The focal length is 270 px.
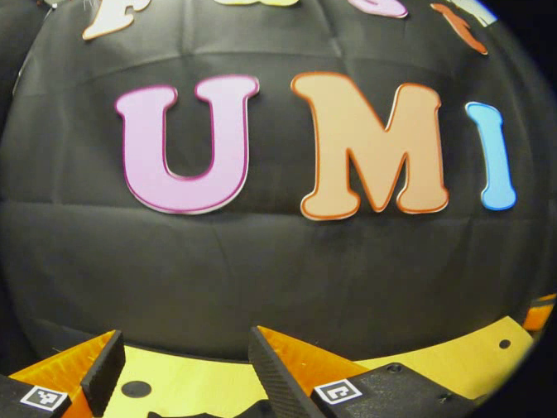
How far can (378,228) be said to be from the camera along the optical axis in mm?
471

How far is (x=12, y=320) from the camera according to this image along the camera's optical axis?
0.378 meters

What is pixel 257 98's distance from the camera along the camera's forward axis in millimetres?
453

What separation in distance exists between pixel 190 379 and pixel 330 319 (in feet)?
0.918

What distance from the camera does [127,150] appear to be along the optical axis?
0.435 m

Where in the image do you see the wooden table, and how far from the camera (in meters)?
[190,388], 0.325 meters

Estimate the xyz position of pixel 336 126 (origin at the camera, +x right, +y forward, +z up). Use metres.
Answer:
(0.117, 0.461, 0.167)

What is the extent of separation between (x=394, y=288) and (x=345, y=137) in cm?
33.2

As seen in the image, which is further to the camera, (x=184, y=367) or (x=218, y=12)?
(x=218, y=12)

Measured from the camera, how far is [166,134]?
1.452 feet

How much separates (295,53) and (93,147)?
0.492 metres

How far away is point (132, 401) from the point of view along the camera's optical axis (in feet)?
0.836

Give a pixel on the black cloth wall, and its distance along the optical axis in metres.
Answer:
(165,264), 0.431 metres

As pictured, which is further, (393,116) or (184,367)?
(393,116)

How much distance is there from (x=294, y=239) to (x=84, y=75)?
661 mm

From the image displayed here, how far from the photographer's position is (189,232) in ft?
1.432

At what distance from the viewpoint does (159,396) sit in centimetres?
28.4

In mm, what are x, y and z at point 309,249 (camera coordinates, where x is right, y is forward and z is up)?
(58, 459, -79)
